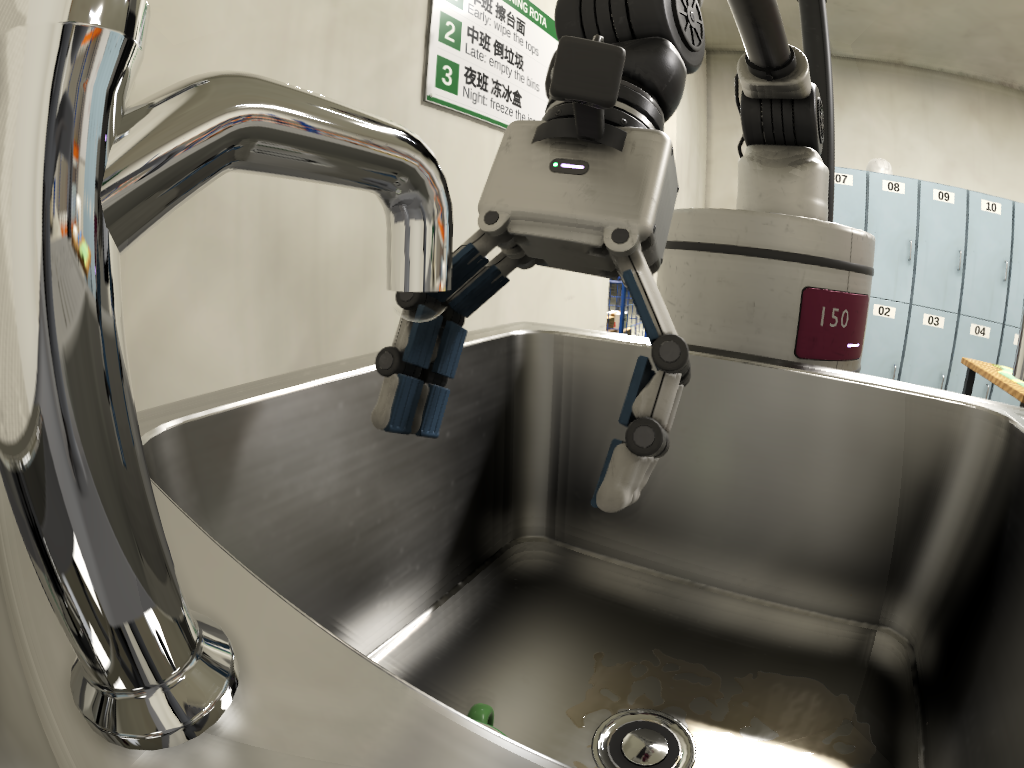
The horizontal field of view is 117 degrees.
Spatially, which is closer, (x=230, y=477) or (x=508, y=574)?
(x=230, y=477)

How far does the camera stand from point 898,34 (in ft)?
6.367

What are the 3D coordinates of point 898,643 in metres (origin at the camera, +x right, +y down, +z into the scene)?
(0.448, 0.301, 0.403)

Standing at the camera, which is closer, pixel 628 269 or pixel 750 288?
pixel 628 269

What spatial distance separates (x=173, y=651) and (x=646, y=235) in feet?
0.702

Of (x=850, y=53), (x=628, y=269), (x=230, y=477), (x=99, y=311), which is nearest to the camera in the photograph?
(x=99, y=311)

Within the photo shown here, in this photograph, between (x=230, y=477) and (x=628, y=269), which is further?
(x=230, y=477)

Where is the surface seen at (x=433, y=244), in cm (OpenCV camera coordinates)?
(-2.3, -4.2, 14.4)

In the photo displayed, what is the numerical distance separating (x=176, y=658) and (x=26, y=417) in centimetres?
6.1

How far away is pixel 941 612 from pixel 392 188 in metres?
0.617

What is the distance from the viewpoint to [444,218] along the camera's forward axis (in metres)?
0.145

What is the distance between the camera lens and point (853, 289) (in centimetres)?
53.6

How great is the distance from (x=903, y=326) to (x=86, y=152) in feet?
11.578

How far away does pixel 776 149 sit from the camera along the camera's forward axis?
58.6cm

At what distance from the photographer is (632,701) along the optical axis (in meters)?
0.388

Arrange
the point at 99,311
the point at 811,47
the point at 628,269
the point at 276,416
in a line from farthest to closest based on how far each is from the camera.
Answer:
the point at 811,47, the point at 276,416, the point at 628,269, the point at 99,311

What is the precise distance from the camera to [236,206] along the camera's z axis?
619 millimetres

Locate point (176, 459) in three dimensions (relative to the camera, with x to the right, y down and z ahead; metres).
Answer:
(-0.208, 0.047, 0.261)

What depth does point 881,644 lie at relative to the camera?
1.342ft

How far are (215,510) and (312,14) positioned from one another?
0.778 m

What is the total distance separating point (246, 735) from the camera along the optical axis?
81mm

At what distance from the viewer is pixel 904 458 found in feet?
1.344

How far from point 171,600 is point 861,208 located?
3483 millimetres
